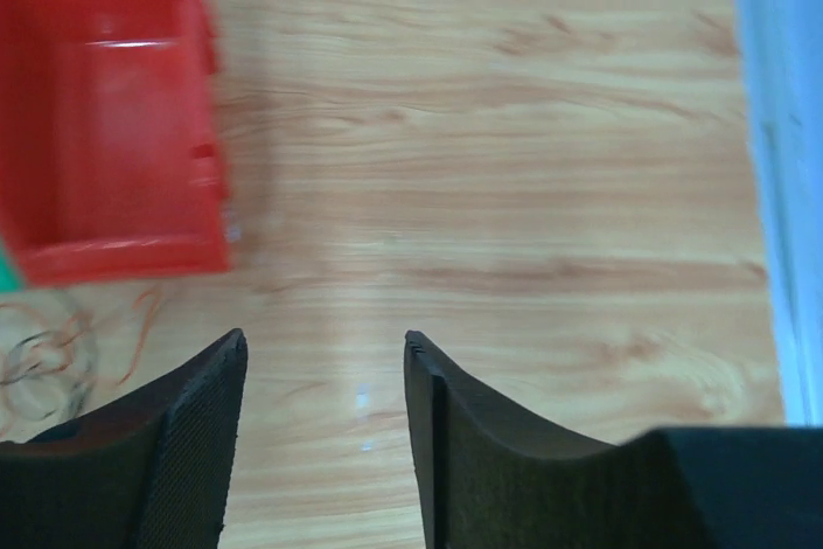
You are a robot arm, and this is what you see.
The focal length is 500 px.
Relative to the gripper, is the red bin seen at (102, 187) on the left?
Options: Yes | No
Yes

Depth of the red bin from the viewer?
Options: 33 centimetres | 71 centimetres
33 centimetres

